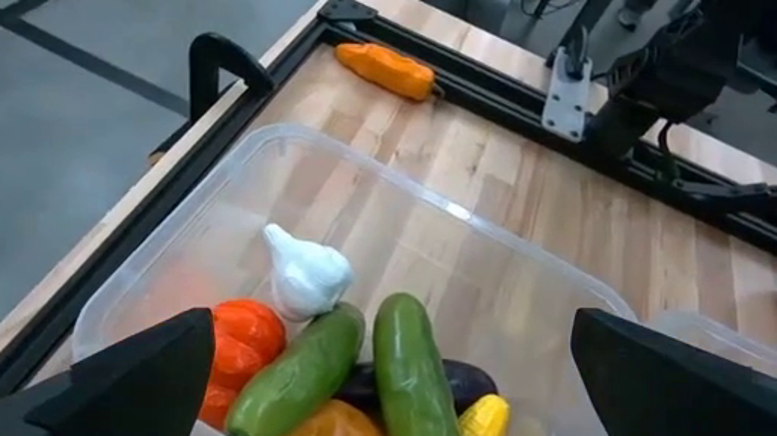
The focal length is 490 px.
<question>From the camera's view, which side of the gripper, left or right, is the same side the eggplant is on?</question>
<answer>right</answer>
<question>Moving the eggplant only sideways to close the gap with the white garlic, does it go left or right?</question>
<answer>left</answer>
